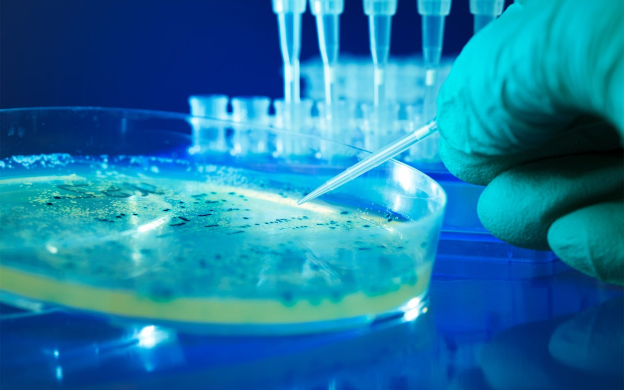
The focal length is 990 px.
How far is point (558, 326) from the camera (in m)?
0.17
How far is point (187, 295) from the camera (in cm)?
15.8
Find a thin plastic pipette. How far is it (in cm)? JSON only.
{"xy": [373, 159], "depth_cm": 20.0}
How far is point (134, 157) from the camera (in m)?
0.24
